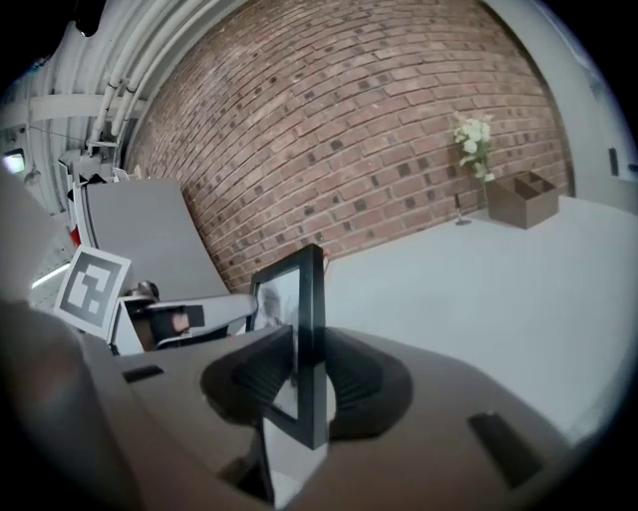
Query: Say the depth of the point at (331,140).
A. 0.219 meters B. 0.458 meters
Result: B
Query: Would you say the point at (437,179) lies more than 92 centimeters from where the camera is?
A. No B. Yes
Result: A
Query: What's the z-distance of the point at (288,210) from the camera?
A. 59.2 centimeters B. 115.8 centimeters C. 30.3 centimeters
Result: A
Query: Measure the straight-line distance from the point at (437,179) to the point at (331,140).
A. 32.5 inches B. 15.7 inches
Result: B
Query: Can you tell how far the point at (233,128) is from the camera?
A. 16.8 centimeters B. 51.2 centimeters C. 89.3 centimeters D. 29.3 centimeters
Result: B
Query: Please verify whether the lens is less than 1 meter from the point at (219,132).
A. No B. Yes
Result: B
